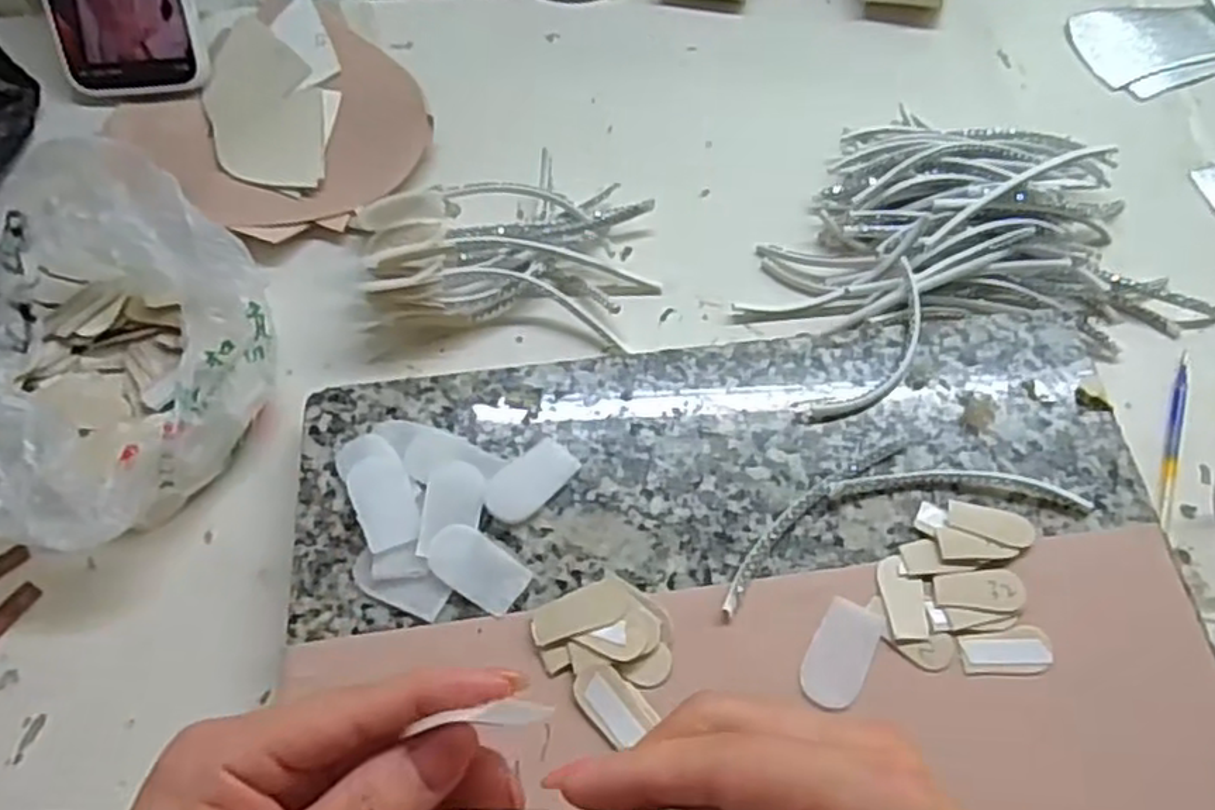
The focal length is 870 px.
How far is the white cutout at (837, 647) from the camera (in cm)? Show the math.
Endpoints: (861, 606), (818, 708)
Real size ≈ 4.5 cm
Size in the image = sqrt((861 - 818)^2 + (708 - 606)^2) = 111 px
Depth = focal length * real size / size in the image = 870 * 4.5 / 111 = 35.3 cm
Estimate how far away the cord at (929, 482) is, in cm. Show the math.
Endpoints: (721, 613), (1093, 503)
Real size ≈ 17.1 cm
Size in the image = sqrt((1093 - 721)^2 + (613 - 503)^2) = 388 px
Depth = focal length * real size / size in the image = 870 * 17.1 / 388 = 38.3 cm
